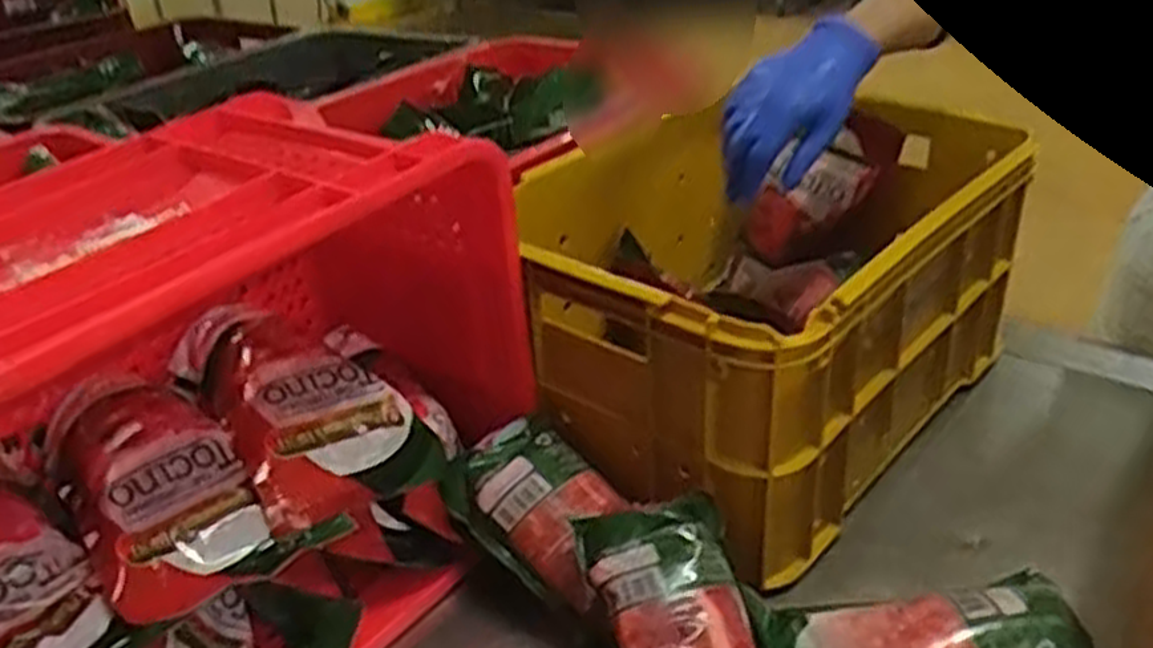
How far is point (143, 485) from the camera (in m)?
0.662
